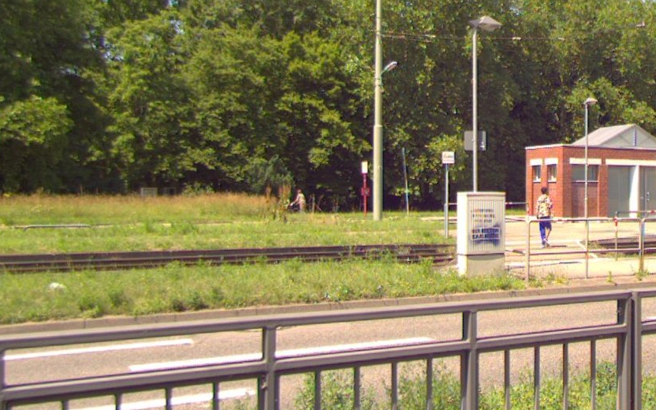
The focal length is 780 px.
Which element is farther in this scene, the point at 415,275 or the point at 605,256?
the point at 605,256

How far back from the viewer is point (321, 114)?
5169 centimetres

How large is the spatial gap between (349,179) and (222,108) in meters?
12.9

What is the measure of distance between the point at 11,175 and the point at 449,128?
27.4 m

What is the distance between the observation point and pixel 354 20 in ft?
178

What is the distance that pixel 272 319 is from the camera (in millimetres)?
10066

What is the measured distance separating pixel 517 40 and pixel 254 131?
33.5m

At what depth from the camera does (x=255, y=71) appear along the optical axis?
5245 centimetres

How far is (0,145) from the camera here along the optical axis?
140ft

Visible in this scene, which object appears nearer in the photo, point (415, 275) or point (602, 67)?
point (415, 275)

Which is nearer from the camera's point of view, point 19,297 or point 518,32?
point 19,297

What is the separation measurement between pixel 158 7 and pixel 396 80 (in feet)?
64.0

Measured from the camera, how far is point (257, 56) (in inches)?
2101

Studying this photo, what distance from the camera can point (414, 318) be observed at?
9.57m

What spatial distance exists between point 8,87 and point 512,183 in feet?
128

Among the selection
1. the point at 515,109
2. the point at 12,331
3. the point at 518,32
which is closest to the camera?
the point at 12,331

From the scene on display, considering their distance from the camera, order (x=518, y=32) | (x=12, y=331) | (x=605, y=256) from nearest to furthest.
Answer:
(x=12, y=331), (x=605, y=256), (x=518, y=32)

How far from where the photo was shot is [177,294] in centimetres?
1071

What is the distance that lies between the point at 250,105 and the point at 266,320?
143 feet

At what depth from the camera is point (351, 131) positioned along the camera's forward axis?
5373 cm

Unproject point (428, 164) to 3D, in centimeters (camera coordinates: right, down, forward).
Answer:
(741, -284, 5717)

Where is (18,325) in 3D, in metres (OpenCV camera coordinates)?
(-3.45, 1.32, 10.00)

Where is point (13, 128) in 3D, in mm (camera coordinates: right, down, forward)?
(-15716, -3822, 44525)
